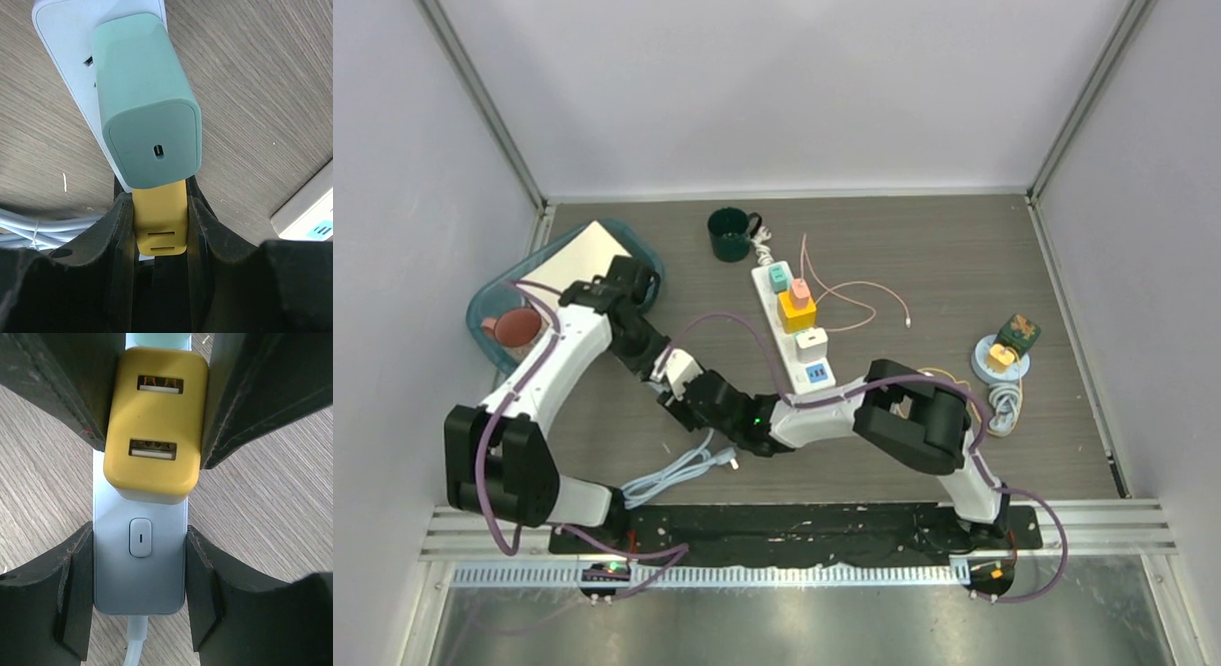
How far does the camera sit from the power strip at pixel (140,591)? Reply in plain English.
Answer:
The camera is 5.0 inches from the power strip at pixel (140,591).
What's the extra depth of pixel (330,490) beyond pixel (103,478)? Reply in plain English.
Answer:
Close to 3.4 inches.
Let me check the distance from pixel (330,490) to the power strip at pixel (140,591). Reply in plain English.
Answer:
Around 6.7 inches.
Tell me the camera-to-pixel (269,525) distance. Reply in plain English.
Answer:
7.9 inches from the camera.
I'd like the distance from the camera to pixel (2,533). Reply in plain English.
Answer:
It's roughly 6.6 inches from the lens.
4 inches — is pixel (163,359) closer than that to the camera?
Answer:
yes
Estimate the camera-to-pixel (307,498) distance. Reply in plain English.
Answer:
8.3 inches from the camera.
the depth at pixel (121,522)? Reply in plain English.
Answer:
I'd say 5.0 inches.
